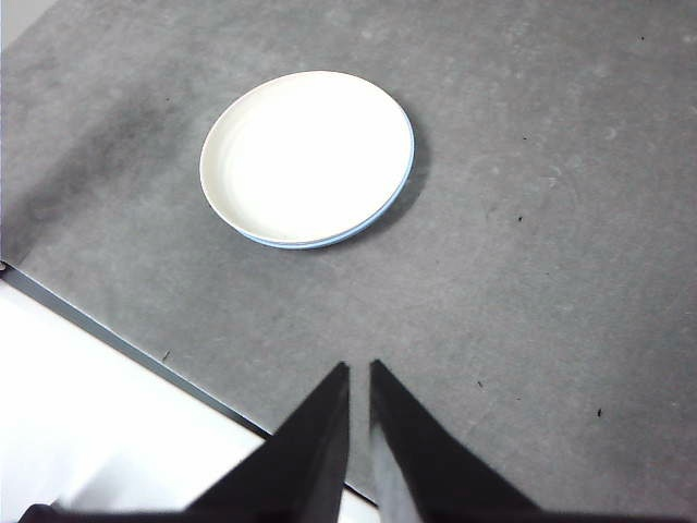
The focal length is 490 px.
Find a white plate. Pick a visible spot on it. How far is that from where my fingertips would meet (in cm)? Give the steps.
Where the fingertips would meet: pixel (361, 378), depth ~ 12.3 cm
White plate: pixel (306, 158), depth ~ 49.1 cm
Forward = object depth - fingertip depth = 49.1 - 12.3 = 36.8 cm
Right of the fingertips ~ -5.2 cm
Down from the fingertips ~ -13.1 cm
Distance = sqrt(forward**2 + right**2 + down**2) = sqrt(36.8**2 + (-5.2)**2 + (-13.1)**2) = 39.4 cm
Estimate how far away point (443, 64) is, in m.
0.525
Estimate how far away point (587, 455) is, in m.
0.333
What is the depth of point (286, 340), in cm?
41.6
